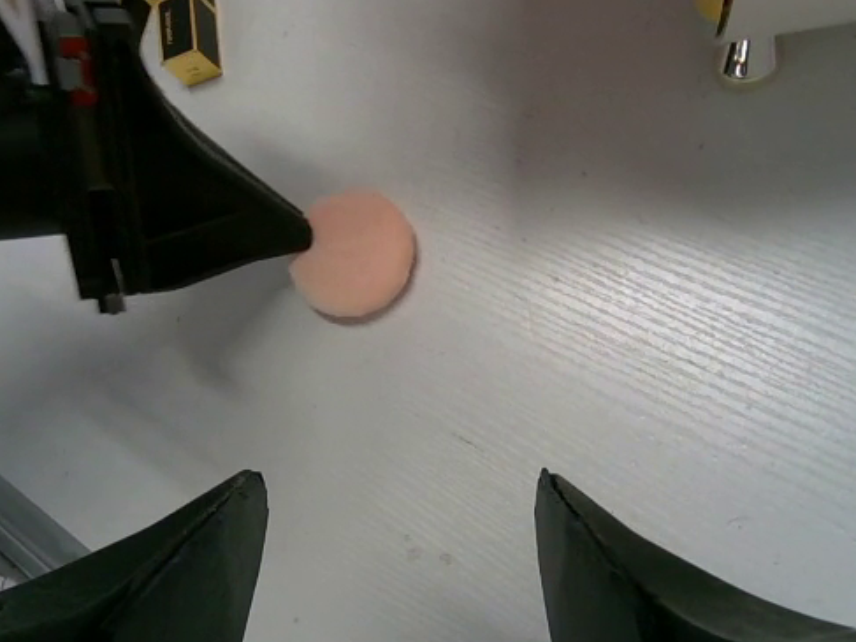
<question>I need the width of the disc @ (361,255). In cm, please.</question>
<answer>5.1 cm</answer>
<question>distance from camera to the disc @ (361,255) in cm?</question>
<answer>31.8 cm</answer>
